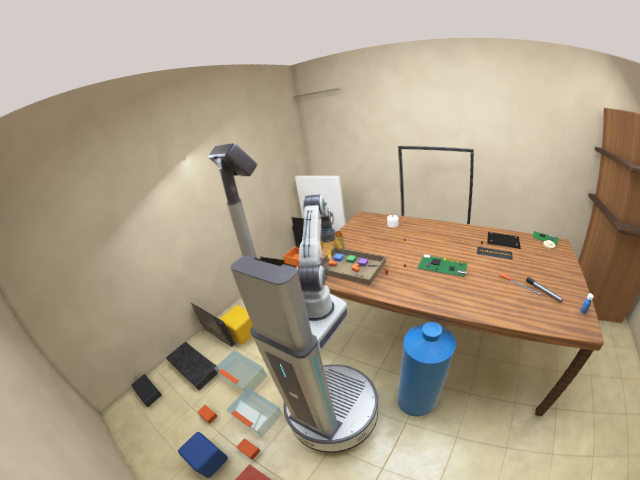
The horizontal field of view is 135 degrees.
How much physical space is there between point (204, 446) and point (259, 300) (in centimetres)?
122.7

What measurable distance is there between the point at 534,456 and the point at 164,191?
3273 millimetres

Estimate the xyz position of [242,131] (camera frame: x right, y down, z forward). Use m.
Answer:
(-0.792, -1.108, 2.538)

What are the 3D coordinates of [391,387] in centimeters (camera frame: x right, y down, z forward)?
(50.0, 103.2, 165.7)

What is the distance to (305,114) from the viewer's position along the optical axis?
10.375 feet

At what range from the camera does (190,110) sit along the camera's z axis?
199.9 centimetres

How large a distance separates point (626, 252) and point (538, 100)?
5.130 feet

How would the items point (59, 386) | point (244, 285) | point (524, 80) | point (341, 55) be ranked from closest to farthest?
1. point (244, 285)
2. point (59, 386)
3. point (524, 80)
4. point (341, 55)

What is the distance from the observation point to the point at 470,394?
1441 mm

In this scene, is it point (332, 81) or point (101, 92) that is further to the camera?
point (332, 81)

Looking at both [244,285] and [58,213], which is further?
[58,213]

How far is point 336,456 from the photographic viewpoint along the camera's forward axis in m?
1.262

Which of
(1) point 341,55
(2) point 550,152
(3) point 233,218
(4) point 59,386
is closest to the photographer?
(3) point 233,218

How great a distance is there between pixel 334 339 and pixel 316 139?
2376 mm

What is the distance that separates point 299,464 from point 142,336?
1.640 metres

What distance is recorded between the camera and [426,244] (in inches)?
70.82

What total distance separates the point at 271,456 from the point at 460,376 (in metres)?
1.396

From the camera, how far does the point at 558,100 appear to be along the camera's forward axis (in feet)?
5.126

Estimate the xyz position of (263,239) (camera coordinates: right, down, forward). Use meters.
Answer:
(-0.646, -0.006, 3.051)

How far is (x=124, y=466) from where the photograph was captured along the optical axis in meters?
1.043

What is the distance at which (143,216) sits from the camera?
1.831m

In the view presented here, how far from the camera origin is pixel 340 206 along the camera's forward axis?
303.1 cm

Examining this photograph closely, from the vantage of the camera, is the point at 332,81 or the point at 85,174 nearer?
the point at 85,174
